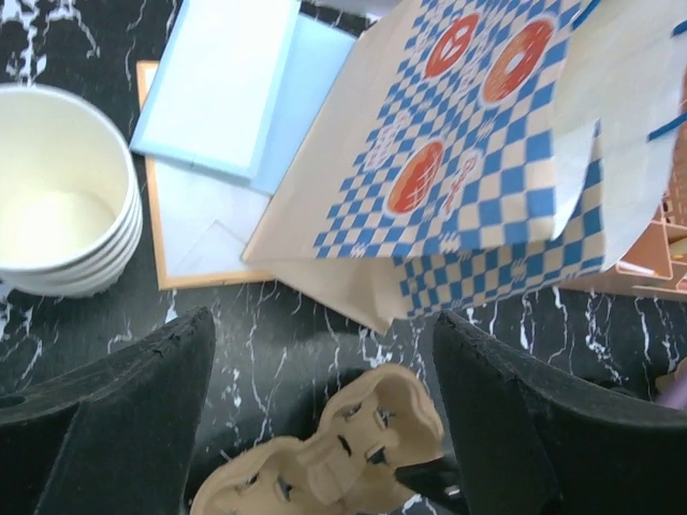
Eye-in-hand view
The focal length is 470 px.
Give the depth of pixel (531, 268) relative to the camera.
9.3 in.
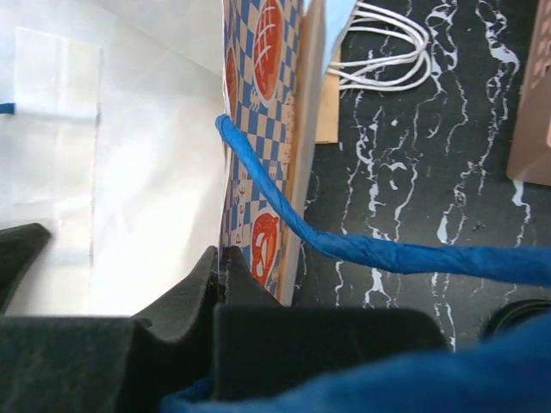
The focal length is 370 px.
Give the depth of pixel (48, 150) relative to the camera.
7.4 in.
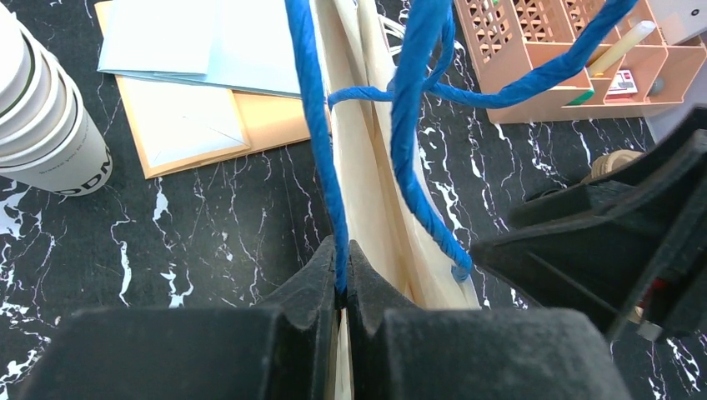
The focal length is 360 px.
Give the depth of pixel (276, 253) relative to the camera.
14.7 in.
